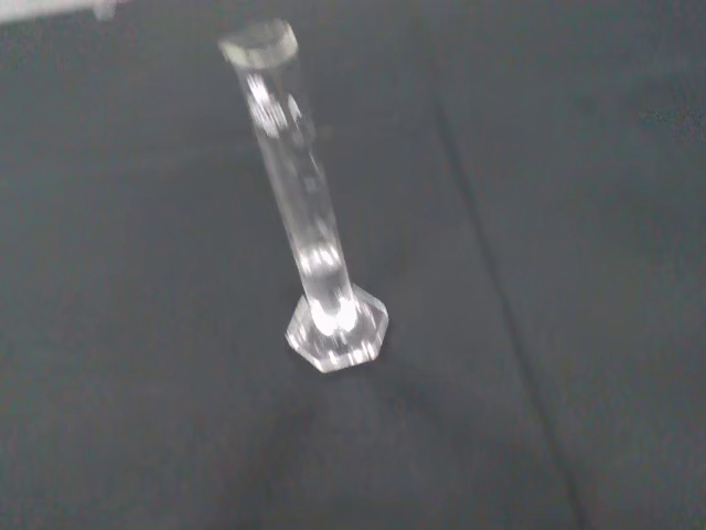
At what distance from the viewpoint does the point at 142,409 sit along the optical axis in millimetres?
394

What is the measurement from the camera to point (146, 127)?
0.606 metres

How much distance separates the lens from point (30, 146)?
24.05 inches

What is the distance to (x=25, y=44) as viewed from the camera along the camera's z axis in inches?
29.89

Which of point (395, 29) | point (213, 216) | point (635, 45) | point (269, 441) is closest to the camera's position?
point (269, 441)

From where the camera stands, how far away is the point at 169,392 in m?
0.400

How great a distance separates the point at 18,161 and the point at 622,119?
1.660 ft

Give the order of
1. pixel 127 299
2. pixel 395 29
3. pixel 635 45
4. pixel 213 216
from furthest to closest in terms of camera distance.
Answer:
pixel 395 29 → pixel 635 45 → pixel 213 216 → pixel 127 299

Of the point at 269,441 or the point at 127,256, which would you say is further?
the point at 127,256

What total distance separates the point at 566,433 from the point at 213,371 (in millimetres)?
203

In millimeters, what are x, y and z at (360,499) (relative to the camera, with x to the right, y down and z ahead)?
(2, 117, 338)

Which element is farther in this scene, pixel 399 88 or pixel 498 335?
pixel 399 88

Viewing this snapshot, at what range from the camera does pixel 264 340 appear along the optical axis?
1.369 feet

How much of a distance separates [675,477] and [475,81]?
0.372 m

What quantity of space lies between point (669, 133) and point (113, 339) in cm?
41.8

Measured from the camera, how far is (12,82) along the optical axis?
70.2cm

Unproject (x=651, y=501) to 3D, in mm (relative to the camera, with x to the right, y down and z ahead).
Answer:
(138, 110, 318)

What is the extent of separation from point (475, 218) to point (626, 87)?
7.52 inches

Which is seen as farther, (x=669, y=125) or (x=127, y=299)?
(x=669, y=125)

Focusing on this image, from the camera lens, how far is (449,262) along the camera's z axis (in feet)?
1.449

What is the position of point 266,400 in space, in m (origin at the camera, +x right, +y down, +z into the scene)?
(-0.051, 0.077, 0.387)

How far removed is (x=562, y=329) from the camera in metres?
0.392

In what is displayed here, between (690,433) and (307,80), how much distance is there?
43.7cm
